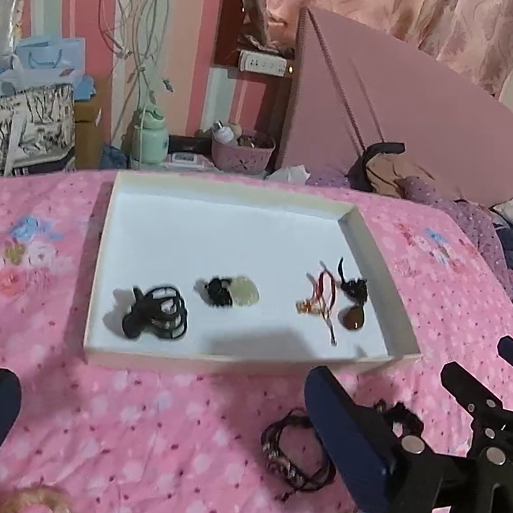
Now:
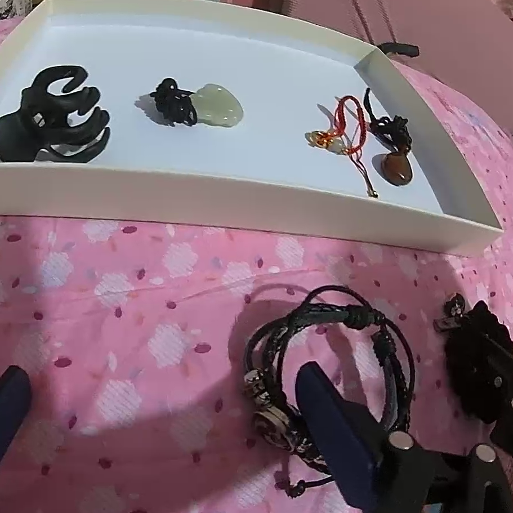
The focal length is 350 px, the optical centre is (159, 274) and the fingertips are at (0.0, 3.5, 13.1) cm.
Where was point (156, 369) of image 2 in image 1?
[217, 447]
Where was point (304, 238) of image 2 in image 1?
[288, 377]
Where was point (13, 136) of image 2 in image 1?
[132, 322]
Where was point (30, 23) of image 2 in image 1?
[111, 203]
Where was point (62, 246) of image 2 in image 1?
[165, 388]
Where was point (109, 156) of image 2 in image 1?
[186, 336]
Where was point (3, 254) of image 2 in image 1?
[133, 391]
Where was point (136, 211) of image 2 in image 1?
[204, 370]
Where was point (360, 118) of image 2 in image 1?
[333, 286]
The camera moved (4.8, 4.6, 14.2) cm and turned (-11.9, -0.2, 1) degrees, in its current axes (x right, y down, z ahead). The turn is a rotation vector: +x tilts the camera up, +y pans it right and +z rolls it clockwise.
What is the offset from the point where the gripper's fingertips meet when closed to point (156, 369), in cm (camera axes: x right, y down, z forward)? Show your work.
Same point in image 1: (217, 447)
Lens distortion: too large to triangulate
Depth ≈ 12.1 cm
Right of the camera = (x - centre x) * depth / focal length = (156 - 159) * 12.1 / 350 = -0.1 cm
Down from the camera = (y - centre y) * depth / focal length = (369 - 274) * 12.1 / 350 = 3.3 cm
Offset = (right, down, depth) - fingertips = (-0.1, 3.3, 12.1) - (0.0, 3.5, 13.1) = (-0.1, -0.2, -1.0) cm
Between the fingers? yes
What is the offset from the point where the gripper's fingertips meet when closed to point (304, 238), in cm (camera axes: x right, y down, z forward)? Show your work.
Same point in image 1: (288, 377)
Lens distortion: too large to triangulate
Depth ≈ 15.6 cm
Right of the camera ≈ 6.9 cm
Down from the camera ≈ -1.7 cm
Offset = (right, down, depth) - fingertips = (6.9, -1.7, 15.6) - (0.0, 3.5, 13.1) = (6.9, -5.2, 2.5) cm
Between the fingers? no
